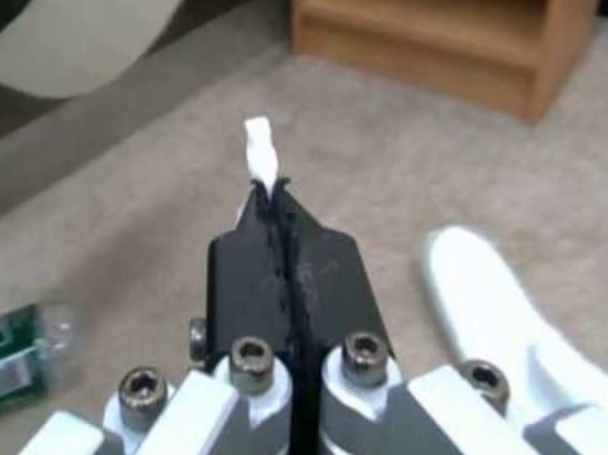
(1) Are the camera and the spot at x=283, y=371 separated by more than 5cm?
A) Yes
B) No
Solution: A
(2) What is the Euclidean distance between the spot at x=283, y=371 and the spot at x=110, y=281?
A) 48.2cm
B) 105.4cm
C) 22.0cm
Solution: A
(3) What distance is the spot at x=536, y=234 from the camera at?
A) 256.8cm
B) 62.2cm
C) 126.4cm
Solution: B
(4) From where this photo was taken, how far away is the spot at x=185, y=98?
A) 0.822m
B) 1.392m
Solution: A
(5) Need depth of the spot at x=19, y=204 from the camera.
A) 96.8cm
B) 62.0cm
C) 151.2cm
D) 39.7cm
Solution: B
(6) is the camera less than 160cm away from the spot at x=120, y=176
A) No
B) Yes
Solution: B
